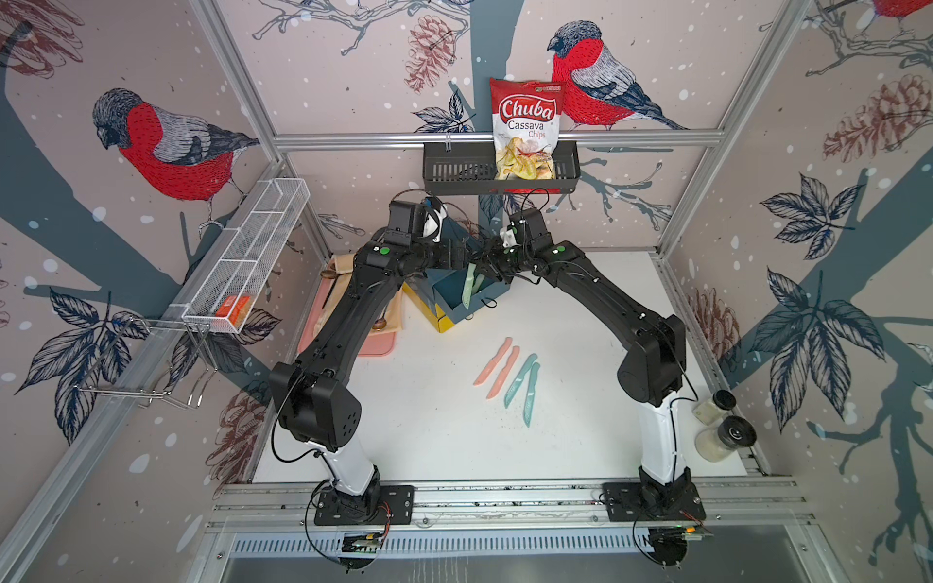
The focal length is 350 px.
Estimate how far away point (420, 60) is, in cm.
83.4
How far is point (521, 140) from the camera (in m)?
0.844
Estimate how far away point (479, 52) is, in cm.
83.0
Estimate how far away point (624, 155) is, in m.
1.028
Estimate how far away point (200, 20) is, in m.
0.724
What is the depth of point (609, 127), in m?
0.969
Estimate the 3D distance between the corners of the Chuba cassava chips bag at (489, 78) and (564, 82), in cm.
18.0
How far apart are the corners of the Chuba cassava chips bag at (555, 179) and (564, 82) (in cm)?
22.3
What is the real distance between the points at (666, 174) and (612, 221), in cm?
21.5
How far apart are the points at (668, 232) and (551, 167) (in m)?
0.580
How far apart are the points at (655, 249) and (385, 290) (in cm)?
106.9
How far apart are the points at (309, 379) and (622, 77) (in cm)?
94.5
